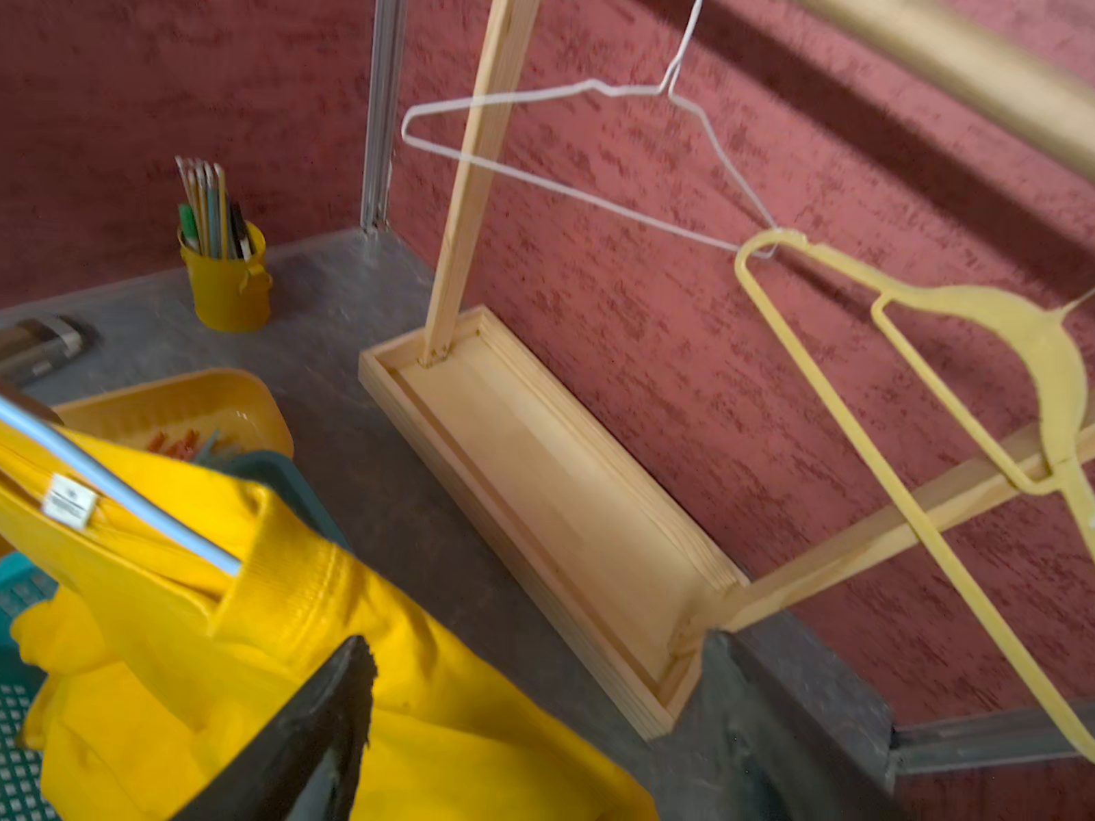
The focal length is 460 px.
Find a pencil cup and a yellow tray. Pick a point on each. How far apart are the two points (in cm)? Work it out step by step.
Pencil cup: pixel (232, 283), depth ≈ 59.7 cm
Yellow tray: pixel (222, 400), depth ≈ 55.7 cm
Difference across the image ≈ 14.2 cm
Depth difference = 59.7 - 55.7 = 4.0 cm
Total distance = sqrt(difference across the image^2 + depth difference^2) = sqrt(14.2^2 + 4.0^2) = 14.8 cm
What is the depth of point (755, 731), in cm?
7.3
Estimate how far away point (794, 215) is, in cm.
48.1
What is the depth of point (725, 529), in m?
0.699
